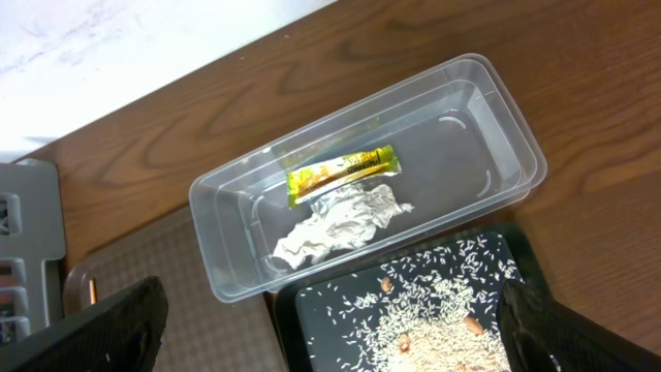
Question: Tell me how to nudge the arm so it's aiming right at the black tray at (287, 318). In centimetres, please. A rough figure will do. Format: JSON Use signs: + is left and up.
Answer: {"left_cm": 5, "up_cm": -24}

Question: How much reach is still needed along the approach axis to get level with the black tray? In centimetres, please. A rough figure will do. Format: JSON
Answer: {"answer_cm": 22}

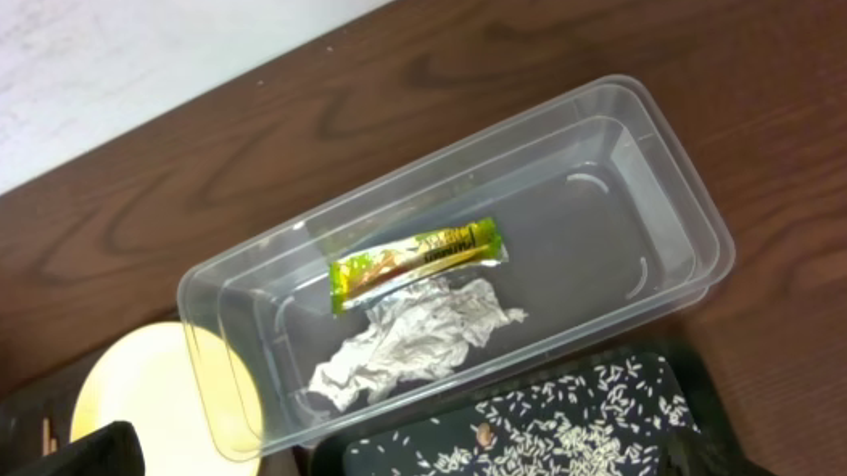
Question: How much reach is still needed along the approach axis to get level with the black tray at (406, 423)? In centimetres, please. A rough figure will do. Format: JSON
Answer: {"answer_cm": 24}

